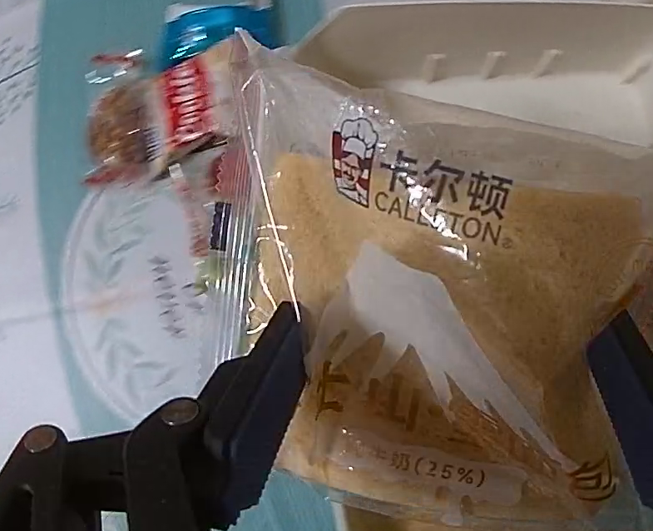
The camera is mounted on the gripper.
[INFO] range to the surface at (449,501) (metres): 0.107
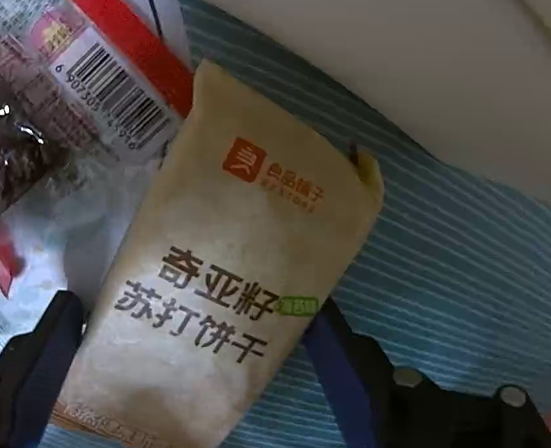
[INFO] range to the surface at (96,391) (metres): 0.109
